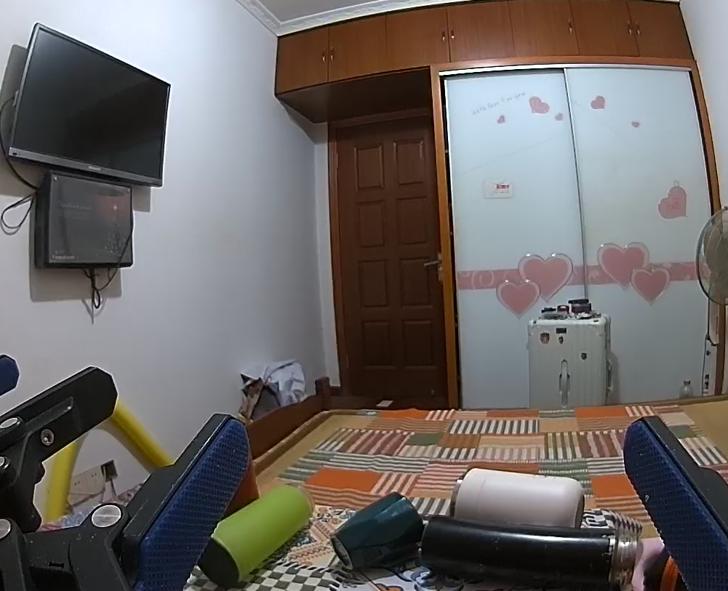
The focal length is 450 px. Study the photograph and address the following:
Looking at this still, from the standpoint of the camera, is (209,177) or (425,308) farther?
(425,308)

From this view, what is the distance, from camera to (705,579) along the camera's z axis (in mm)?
52

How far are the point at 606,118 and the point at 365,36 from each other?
146.3 centimetres

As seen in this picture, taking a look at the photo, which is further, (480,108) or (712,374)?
(480,108)

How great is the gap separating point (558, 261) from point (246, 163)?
5.646 ft

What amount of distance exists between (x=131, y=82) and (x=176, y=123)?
1.278 feet

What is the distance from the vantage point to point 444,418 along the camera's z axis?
4.777 feet

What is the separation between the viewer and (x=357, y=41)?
2388mm

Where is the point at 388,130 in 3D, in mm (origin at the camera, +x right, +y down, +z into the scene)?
(149, -1150, 2996)

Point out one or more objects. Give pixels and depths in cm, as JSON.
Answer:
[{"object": "wardrobe", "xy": [578, 222], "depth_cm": 207.6}, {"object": "black flask", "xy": [520, 546], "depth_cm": 34.1}, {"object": "white cup", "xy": [520, 499], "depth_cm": 40.5}, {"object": "suitcase", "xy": [569, 357], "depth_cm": 176.6}, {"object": "striped quilt", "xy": [447, 448], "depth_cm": 119.7}]

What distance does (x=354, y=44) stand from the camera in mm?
2394

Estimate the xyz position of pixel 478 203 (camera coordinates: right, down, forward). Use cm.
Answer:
(59.1, -48.1, 226.0)

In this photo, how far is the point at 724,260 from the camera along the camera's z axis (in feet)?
4.547

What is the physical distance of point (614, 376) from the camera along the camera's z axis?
6.658 ft

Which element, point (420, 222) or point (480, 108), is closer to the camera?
point (480, 108)

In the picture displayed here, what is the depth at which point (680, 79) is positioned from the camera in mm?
1802

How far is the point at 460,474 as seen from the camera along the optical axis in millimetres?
1018

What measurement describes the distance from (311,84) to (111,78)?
1.448 metres
